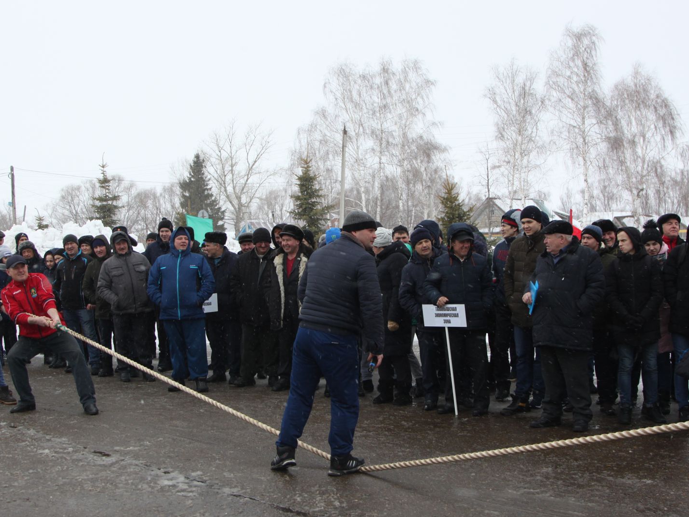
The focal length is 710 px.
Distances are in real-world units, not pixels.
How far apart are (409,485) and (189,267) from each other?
5144 millimetres

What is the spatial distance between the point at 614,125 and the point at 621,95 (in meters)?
3.45

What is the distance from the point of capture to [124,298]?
9.93 meters

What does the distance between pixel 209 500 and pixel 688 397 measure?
496 cm

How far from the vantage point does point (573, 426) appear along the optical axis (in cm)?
693

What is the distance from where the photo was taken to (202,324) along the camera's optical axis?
30.9 ft

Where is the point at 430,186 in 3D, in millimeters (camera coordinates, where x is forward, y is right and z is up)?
(45099, 5473, 4593)

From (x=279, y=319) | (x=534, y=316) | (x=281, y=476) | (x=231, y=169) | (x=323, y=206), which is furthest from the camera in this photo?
(x=231, y=169)

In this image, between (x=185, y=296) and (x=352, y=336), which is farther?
(x=185, y=296)

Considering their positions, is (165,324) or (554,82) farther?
(554,82)

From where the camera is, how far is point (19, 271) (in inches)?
309

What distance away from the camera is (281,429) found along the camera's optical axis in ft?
18.6

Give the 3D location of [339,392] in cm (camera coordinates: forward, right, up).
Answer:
(560, -4, -105)

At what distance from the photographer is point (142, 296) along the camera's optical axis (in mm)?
10021

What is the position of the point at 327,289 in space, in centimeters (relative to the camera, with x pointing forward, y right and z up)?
(566, -13, -25)

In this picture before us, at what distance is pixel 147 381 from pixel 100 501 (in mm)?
5177

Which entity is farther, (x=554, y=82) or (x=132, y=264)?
(x=554, y=82)

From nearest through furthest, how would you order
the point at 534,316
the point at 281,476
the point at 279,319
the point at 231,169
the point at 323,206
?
the point at 281,476 < the point at 534,316 < the point at 279,319 < the point at 323,206 < the point at 231,169

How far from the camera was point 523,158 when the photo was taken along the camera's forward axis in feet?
129

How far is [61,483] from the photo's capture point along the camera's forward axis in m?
5.34

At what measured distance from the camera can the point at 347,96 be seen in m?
43.8

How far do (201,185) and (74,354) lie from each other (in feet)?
194

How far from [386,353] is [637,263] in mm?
2908
